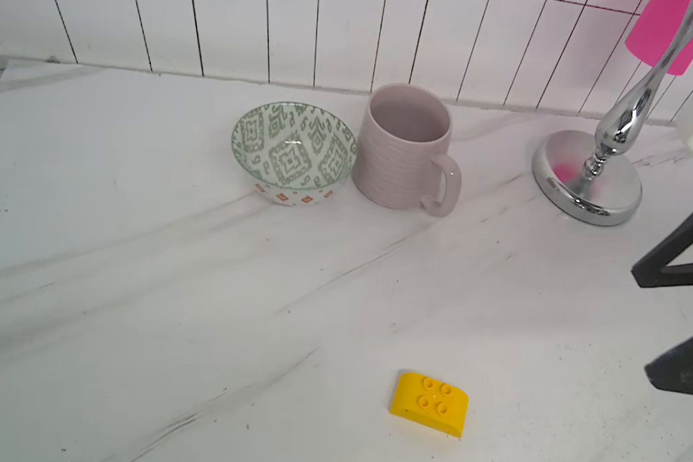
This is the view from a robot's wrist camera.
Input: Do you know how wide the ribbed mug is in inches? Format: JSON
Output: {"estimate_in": 3.5}
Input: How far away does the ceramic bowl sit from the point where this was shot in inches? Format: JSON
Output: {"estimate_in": 19.3}
